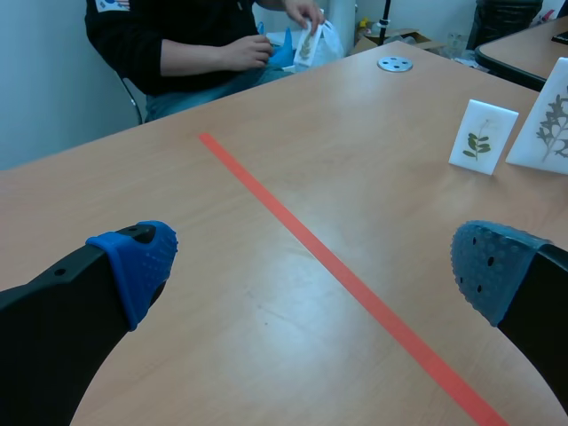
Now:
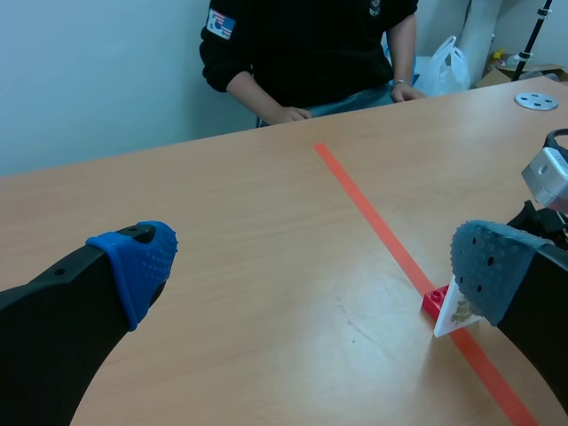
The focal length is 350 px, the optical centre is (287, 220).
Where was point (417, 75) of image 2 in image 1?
[295, 50]
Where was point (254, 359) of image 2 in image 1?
[170, 370]
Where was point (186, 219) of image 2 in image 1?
[68, 240]
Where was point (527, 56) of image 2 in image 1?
[386, 22]
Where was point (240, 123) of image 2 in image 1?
[120, 122]
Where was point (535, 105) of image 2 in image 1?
[395, 67]
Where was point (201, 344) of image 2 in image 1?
[108, 371]
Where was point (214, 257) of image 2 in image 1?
hidden
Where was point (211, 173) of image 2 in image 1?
[89, 184]
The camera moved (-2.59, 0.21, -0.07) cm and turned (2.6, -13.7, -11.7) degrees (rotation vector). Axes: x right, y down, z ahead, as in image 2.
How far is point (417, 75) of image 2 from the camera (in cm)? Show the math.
In image 1: (295, 50)
Lens distortion: small
Corrected for the turn = (295, 50) rotated by (-2.6, 13.7, 11.7) degrees = (413, 76)
Disparity in x = 413 − 417 = -4 px, too small to triangulate
Estimated depth ≈ 219.5 cm
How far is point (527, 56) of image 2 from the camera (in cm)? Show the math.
In image 1: (386, 22)
Lens distortion: small
Corrected for the turn = (386, 22) rotated by (-2.6, 13.7, 11.7) degrees = (523, 56)
Disparity in x = 523 − 527 = -4 px, too small to triangulate
Estimated depth ≈ 165.3 cm
